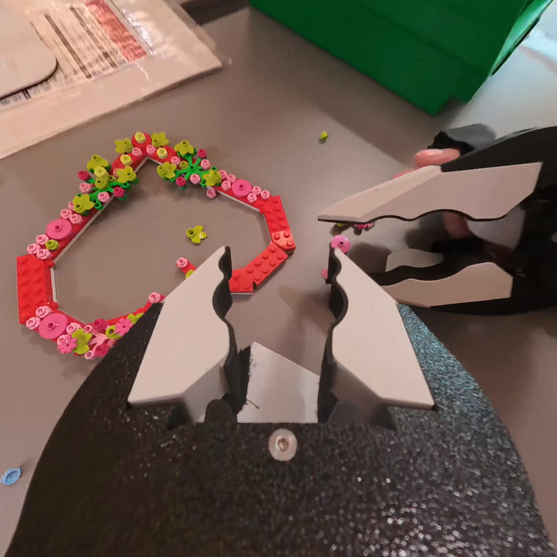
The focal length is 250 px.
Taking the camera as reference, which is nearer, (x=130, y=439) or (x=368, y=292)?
(x=130, y=439)

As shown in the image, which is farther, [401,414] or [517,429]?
[517,429]

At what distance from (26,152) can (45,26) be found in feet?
0.560

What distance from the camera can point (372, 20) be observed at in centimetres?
22.5

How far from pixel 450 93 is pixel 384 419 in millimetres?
303

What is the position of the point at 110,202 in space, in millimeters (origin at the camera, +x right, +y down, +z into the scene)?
(-136, -62, 199)

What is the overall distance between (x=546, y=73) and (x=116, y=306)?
54.4 centimetres

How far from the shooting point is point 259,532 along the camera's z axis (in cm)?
4.0

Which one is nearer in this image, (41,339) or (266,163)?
(41,339)

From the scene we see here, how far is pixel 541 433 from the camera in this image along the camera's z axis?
16.9cm

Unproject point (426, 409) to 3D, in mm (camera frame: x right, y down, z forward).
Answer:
(37, 32, 61)

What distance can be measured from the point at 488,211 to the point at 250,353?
0.519 feet

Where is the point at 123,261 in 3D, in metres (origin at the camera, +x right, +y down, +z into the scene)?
(-0.116, -0.014, 0.185)

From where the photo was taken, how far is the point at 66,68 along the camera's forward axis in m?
0.240

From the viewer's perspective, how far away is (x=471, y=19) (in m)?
0.183

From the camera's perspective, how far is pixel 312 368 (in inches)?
6.75

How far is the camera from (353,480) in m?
0.046

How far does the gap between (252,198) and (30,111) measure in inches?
8.73

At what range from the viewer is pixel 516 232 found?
5.36 inches

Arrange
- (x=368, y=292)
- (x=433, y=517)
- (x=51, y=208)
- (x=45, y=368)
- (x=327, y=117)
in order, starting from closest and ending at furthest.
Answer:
(x=433, y=517) → (x=368, y=292) → (x=45, y=368) → (x=51, y=208) → (x=327, y=117)

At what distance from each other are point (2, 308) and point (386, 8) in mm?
387

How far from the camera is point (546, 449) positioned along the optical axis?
166mm

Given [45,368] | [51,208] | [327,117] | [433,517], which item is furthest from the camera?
[327,117]
